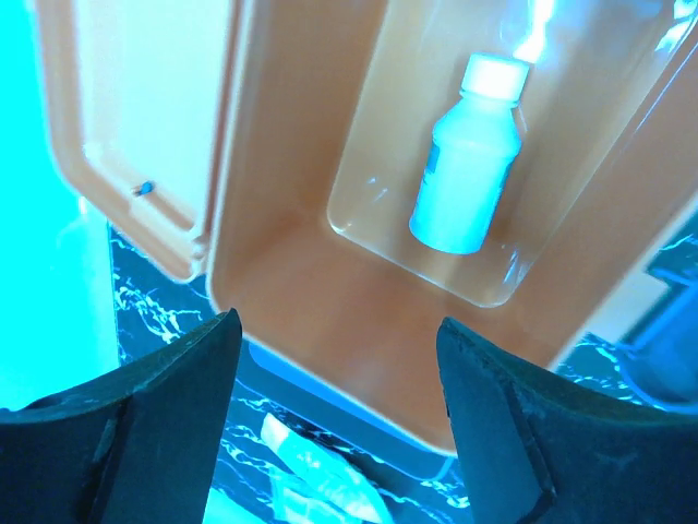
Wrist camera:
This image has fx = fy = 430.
How far back from the lens is pixel (x=311, y=107)?
Answer: 225 millimeters
How far back from the lens is pixel (x=625, y=335)?
Answer: 141 millimeters
How far back from the lens is pixel (x=590, y=78)?
Answer: 213 millimeters
